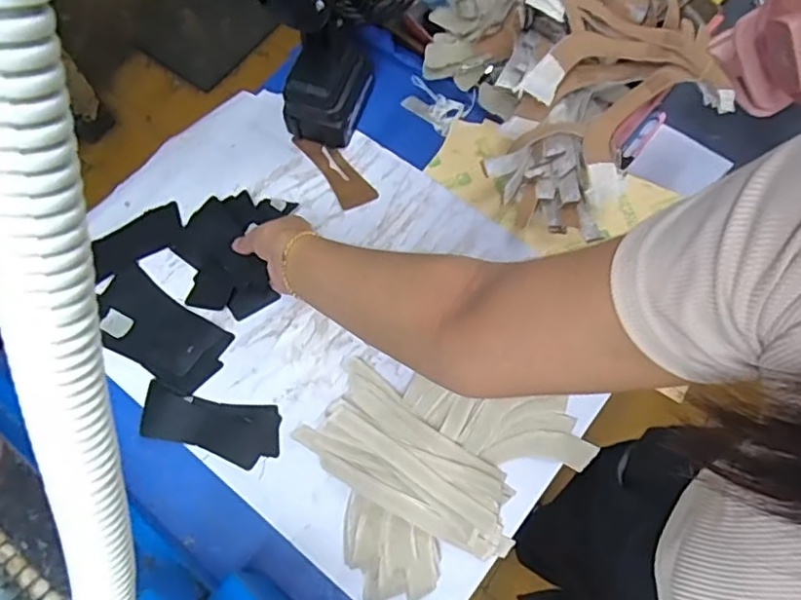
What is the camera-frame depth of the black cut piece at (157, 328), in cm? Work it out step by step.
Edges: (103, 291), (215, 373)
True span parallel to the image plane: about 14.6 cm
Span in the image = sqrt((215 - 103)^2 + (373 - 291)^2) = 139 px
Focal length: about 610 px
Depth = focal length * true span / span in the image = 610 * 14.6 / 139 = 64.1 cm
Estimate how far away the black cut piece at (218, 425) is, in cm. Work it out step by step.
Edges: (142, 412), (279, 442)
True span parallel to the image plane: about 14.0 cm
Span in the image = sqrt((279 - 142)^2 + (442 - 412)^2) = 140 px
Depth = focal length * true span / span in the image = 610 * 14.0 / 140 = 61.0 cm
